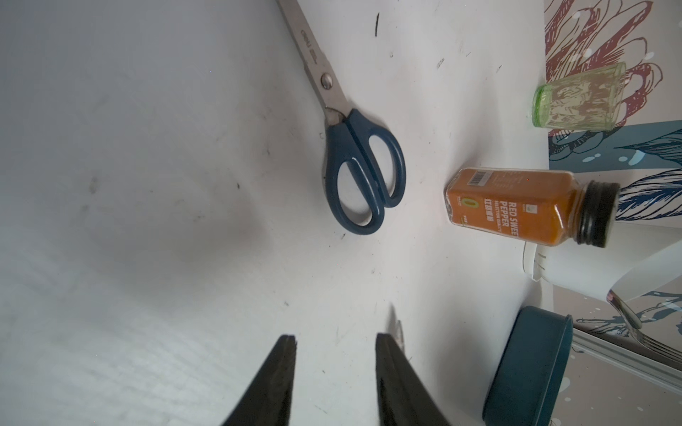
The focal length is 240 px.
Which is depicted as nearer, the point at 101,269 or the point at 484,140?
the point at 101,269

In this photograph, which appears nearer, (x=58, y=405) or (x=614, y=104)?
(x=58, y=405)

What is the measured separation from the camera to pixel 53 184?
0.08m

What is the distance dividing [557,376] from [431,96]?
0.60 m

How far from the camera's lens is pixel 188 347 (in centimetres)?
11.1

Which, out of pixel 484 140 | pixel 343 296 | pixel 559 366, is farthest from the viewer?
pixel 559 366

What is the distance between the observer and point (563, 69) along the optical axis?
37.6cm

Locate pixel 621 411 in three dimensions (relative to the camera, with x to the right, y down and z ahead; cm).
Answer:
(74.2, 49.6, 62.3)

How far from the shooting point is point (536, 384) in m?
0.38

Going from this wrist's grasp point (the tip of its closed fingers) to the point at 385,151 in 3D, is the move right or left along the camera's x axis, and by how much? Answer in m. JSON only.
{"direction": "right", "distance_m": 0.035}

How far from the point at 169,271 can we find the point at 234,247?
0.03 metres

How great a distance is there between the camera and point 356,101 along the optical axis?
15.1cm

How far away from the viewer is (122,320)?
9.5 centimetres

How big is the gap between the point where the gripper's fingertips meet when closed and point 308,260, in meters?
0.06

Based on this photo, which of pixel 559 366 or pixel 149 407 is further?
pixel 559 366

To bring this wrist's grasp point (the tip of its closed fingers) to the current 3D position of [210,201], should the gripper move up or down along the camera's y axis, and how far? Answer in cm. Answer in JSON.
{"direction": "up", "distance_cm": 5.3}

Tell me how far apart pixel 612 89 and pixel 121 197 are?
1.507 feet

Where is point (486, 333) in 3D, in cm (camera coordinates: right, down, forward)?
(23.0, 18.0, 36.7)

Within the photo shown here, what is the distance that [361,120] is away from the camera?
0.14m

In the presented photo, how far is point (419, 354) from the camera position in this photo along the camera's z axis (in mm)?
247

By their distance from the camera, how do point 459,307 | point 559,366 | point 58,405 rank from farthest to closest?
point 559,366
point 459,307
point 58,405

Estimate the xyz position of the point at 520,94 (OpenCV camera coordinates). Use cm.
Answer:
(24.0, -13.9, 31.1)

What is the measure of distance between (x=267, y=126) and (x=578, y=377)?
1.06 metres

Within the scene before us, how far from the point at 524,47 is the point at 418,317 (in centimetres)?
33.2

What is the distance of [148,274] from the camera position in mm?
98

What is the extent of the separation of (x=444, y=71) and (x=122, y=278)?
24.4cm

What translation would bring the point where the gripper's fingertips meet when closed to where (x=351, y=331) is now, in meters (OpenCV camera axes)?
(0.010, 0.035, 0.082)
